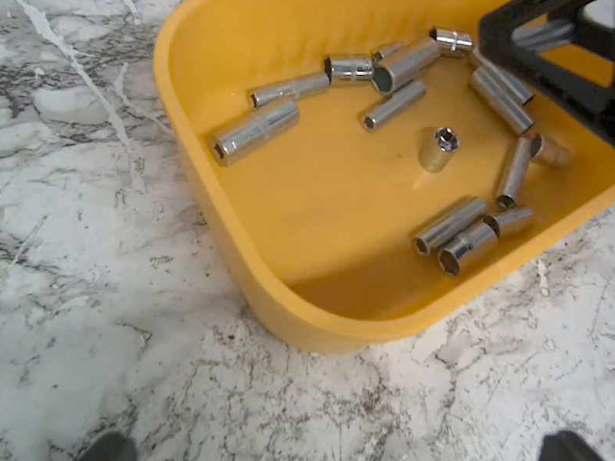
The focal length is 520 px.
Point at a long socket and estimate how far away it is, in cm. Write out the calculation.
Position in the image: (501, 101)
Opposite edges: (473, 72), (528, 130)
Span in the image = √((528 - 473)² + (130 - 72)²) = 80 px
Physical span ≈ 4.5 cm
Depth = focal length · physical span / span in the image = 520 · 4.5 / 80 = 29.2 cm
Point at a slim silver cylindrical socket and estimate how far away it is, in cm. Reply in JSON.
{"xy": [465, 211], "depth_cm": 26.7}
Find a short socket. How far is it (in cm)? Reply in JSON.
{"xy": [414, 91], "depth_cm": 29.7}
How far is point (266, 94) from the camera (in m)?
0.269
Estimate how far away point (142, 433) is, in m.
0.188
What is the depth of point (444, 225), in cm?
25.9
